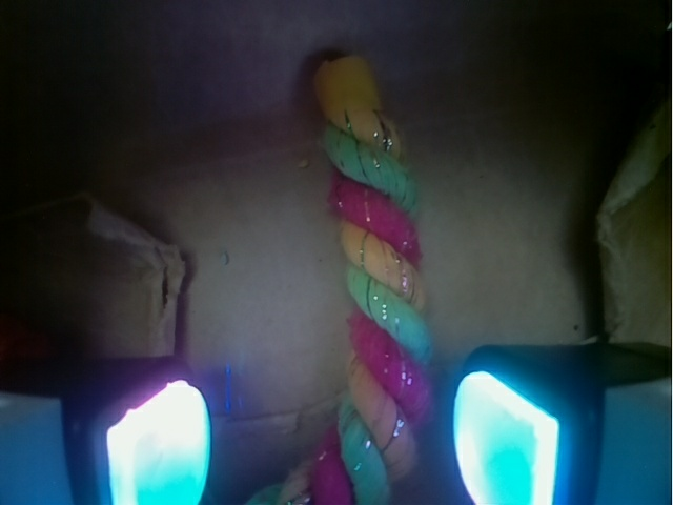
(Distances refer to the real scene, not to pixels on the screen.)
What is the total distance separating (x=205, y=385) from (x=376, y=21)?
97mm

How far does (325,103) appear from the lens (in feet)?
0.253

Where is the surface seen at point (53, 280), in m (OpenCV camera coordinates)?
(-0.066, 0.006, 0.082)

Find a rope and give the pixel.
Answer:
(378, 285)

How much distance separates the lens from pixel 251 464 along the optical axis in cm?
8.0

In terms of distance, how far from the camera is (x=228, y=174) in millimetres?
86

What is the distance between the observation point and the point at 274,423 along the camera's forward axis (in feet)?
0.264

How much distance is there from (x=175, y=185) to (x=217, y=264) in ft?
0.075

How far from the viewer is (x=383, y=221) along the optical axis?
73 millimetres

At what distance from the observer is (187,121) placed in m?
0.085

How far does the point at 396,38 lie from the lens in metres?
0.083

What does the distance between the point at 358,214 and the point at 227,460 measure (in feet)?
0.212

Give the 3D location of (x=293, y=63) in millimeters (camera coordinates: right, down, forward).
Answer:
(-6, -48, 84)

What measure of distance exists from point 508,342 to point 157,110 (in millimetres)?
106

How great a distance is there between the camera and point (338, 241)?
8.6 cm
